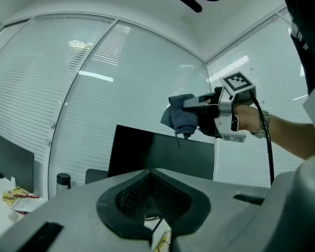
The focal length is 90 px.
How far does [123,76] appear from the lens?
0.581 m

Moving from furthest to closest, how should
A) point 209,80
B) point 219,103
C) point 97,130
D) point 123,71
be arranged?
1. point 209,80
2. point 123,71
3. point 97,130
4. point 219,103

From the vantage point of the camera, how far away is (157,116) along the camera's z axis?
2.132 ft

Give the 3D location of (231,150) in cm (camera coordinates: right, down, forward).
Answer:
(69.5, 23.2, 75.3)

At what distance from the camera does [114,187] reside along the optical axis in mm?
65

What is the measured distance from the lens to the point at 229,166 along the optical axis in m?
0.729

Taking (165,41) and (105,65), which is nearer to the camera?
(105,65)

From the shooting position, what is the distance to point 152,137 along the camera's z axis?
39.0cm

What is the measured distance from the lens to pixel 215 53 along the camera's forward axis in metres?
0.999

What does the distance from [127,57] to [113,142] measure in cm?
68.1

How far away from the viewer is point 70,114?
1.298 ft

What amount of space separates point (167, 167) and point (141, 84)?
56.6cm

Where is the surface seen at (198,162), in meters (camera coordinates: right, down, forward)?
(0.231, 0.206, 0.495)

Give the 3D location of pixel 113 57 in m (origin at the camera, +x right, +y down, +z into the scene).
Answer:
(-0.326, -0.526, 0.561)

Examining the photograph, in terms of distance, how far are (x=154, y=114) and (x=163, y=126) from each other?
10.6cm

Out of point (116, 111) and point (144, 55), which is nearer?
point (116, 111)

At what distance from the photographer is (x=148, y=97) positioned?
642 mm

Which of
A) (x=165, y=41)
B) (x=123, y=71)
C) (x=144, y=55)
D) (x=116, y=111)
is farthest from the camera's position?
(x=165, y=41)

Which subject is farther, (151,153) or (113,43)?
(113,43)

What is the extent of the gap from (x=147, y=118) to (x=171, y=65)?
0.619 meters

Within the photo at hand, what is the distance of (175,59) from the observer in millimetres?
866

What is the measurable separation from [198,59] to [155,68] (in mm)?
865

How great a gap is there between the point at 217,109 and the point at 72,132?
63.2cm
